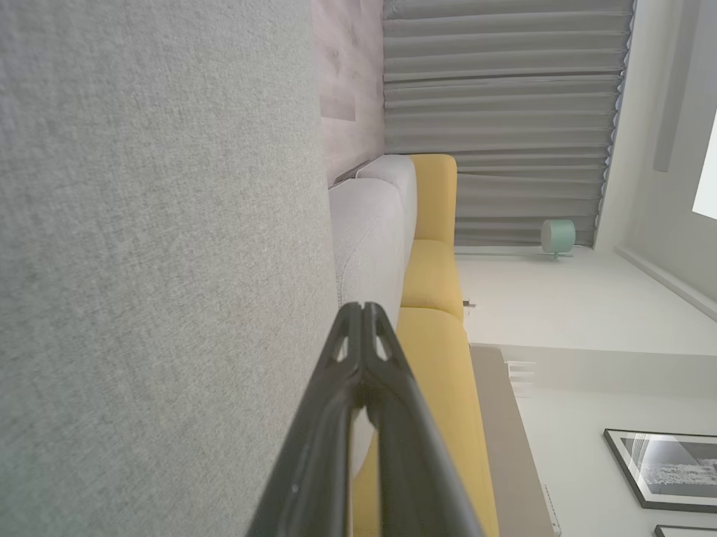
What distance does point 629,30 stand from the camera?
2.929 metres

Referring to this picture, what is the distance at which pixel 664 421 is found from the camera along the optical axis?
1750 millimetres

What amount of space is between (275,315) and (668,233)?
3.632 metres

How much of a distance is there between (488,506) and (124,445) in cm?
97.7

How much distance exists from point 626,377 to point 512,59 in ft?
8.872

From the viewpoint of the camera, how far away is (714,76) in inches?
94.54

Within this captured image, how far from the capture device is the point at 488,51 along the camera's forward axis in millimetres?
3186

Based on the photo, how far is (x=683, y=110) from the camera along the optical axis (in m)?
2.707

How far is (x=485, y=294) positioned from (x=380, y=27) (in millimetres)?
2399

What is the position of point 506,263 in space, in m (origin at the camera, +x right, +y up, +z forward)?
(1.342, 0.041, 3.309)

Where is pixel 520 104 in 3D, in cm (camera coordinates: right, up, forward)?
(144.5, 145.8, 328.1)

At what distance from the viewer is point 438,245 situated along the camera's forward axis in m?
2.735

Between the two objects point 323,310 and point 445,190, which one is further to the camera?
point 445,190

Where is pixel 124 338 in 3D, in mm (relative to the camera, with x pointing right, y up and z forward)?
(-84, -25, 128)

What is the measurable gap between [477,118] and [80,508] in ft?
12.360

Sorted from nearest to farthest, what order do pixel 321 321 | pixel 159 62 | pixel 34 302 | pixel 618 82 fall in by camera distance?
pixel 34 302 → pixel 159 62 → pixel 321 321 → pixel 618 82

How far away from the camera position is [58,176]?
10.6 centimetres

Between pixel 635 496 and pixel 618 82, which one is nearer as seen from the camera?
pixel 635 496

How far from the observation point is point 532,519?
3.536 feet

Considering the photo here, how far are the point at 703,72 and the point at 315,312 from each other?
3.596 metres

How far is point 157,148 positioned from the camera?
143 millimetres

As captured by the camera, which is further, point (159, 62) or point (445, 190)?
point (445, 190)

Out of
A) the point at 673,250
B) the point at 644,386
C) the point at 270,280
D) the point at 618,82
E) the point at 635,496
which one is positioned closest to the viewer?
the point at 270,280
